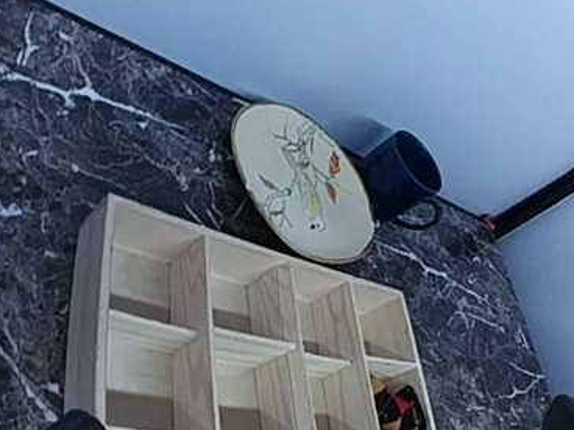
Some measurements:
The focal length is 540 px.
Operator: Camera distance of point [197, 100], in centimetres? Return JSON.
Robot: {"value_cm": 54.6}
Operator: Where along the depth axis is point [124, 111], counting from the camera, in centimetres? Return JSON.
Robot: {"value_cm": 46.4}
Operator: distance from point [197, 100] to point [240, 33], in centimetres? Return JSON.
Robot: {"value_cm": 8.7}
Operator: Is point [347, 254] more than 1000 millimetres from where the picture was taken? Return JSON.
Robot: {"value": false}
